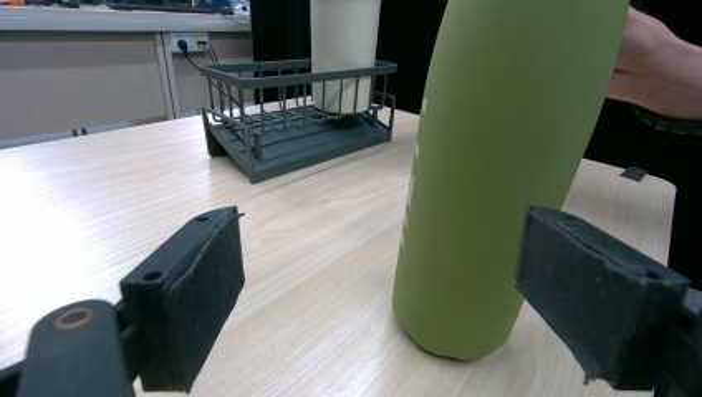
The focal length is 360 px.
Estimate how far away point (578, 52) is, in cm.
11.6
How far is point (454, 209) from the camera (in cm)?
15.1
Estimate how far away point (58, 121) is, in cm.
136.3
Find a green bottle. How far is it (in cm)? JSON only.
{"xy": [525, 57], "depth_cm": 11.9}
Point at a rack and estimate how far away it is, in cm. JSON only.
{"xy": [283, 134], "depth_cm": 42.3}
